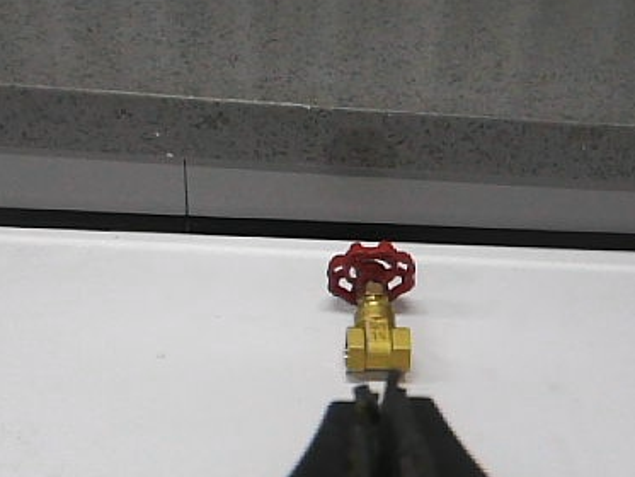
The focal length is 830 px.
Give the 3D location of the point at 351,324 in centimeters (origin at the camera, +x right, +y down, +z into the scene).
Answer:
(2.0, 5.0, 48.7)

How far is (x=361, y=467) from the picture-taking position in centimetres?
9.8

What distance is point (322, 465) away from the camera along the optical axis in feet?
0.328

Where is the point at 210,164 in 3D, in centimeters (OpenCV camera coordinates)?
(-6.7, -4.7, 53.5)

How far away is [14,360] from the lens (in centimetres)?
45.0

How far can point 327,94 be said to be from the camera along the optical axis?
1.676 feet

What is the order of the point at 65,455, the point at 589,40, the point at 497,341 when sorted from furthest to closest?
the point at 589,40 > the point at 497,341 > the point at 65,455

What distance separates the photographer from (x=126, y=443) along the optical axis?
406mm

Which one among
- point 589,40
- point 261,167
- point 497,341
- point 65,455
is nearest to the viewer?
point 65,455

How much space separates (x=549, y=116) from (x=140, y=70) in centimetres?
25.1

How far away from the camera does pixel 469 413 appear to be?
0.431 meters

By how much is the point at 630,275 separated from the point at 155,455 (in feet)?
1.074

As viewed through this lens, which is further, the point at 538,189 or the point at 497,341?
the point at 538,189

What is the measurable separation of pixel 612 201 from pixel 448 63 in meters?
0.144

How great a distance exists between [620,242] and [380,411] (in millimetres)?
501

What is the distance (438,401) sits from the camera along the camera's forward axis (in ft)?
1.437

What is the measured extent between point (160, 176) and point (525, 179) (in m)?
0.236

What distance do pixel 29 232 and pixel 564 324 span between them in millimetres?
340

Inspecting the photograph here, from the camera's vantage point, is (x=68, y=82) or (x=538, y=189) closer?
(x=68, y=82)

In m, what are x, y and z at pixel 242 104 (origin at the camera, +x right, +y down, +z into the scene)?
(-0.043, -0.078, 0.496)

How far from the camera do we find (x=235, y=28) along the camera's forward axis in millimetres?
593

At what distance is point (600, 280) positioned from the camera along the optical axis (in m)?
0.536
